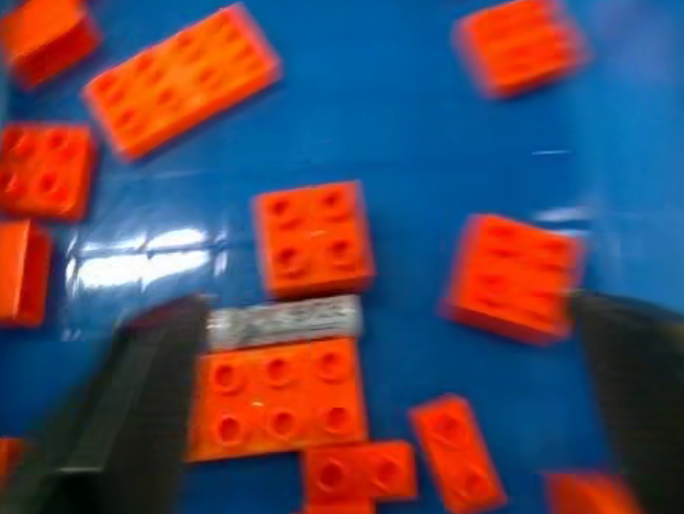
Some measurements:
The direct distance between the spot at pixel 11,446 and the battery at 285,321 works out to 84mm.
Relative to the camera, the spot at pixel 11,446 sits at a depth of 143mm.
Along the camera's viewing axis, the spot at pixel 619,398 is 88mm out.
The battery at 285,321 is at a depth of 162mm.
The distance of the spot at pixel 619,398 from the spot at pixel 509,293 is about 75mm.
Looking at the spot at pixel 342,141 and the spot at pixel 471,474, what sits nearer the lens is the spot at pixel 471,474.
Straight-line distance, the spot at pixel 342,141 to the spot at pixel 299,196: 34mm.
